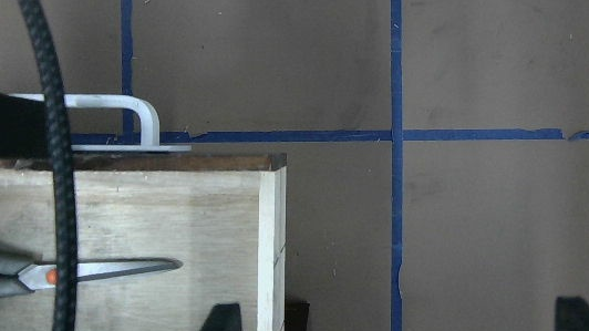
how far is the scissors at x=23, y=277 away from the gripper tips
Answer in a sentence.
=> The gap from the gripper tips to the scissors at x=23, y=277 is around 30.6 cm.
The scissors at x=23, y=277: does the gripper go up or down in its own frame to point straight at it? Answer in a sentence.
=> To aim directly at the scissors at x=23, y=277, the end effector must shift, in its own frame, down.
